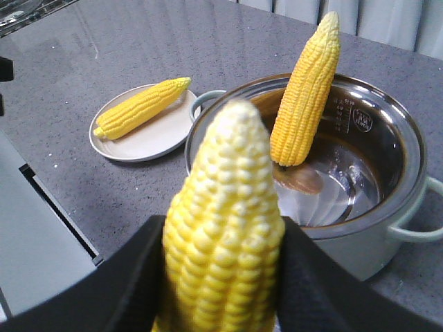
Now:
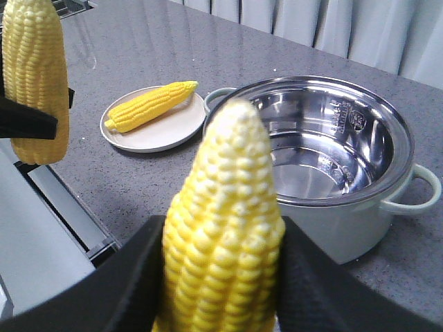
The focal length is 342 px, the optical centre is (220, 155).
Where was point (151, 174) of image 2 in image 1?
[143, 185]
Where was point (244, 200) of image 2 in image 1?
moved
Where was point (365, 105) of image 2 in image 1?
[372, 105]
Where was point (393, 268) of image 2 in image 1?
[408, 289]
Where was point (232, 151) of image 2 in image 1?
moved
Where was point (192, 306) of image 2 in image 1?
moved
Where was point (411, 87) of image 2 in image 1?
[429, 65]
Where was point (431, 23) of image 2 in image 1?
out of view
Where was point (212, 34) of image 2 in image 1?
[208, 18]
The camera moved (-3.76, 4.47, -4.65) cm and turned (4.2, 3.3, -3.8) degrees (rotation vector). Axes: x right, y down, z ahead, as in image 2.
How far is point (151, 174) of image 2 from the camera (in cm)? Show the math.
Same point in image 1: (143, 185)
Lens distortion: small
Corrected for the turn = (143, 185) rotated by (-4.2, -3.3, 3.8) degrees = (119, 205)
Parallax in x = 119 - 151 = -32 px
Pixels from centre = 119 - 220 = -101 px
Depth = (focal length · move right - pixels from centre · move ahead) / parallax = (342 · (-3.76) - (-101) · (-4.65)) / (-32) = (-1285.92 - 469.65) / (-32) = -1755.57 / (-32) = 54.9 cm
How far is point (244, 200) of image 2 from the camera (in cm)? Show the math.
Same point in image 1: it moved, so can't triangulate
Estimated depth ≈ 8.9 cm
